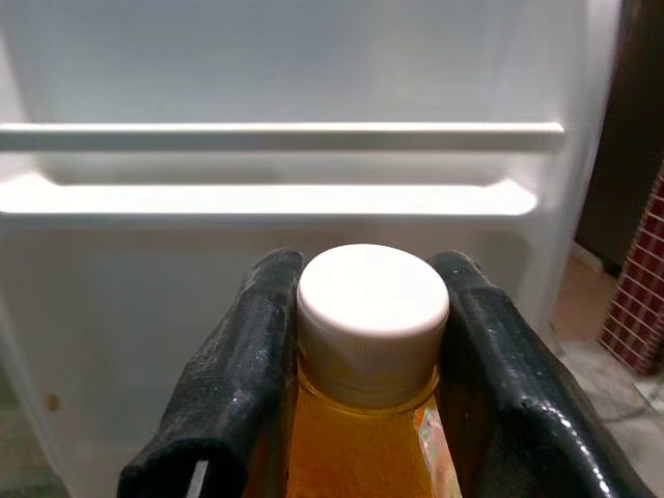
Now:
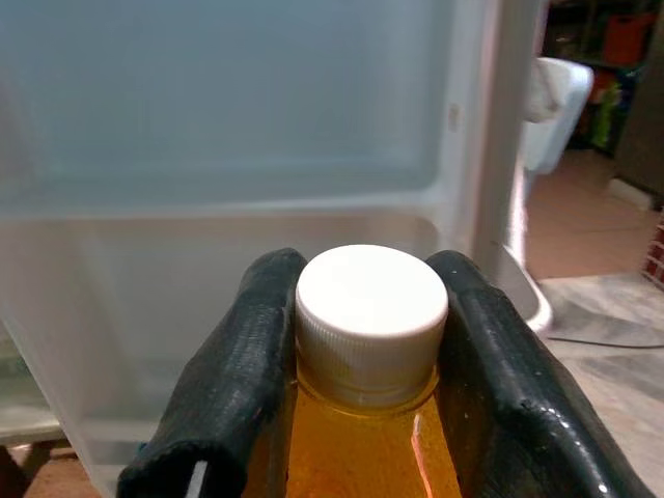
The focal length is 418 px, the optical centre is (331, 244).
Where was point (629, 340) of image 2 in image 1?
hidden
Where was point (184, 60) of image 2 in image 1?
hidden
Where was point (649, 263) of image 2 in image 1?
[605, 332]
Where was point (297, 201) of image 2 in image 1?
hidden
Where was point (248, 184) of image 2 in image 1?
hidden
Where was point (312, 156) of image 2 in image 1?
hidden
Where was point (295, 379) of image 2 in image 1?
on the gripper
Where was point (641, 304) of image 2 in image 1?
[600, 374]
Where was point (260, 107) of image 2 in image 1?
hidden
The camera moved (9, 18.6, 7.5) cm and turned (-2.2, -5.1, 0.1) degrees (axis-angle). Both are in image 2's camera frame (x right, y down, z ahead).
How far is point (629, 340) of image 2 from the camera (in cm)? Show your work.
In image 1: hidden, so can't triangulate
Depth ≈ 102.9 cm
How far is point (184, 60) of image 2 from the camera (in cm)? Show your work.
In image 1: hidden, so can't triangulate
Depth ≈ 29.6 cm
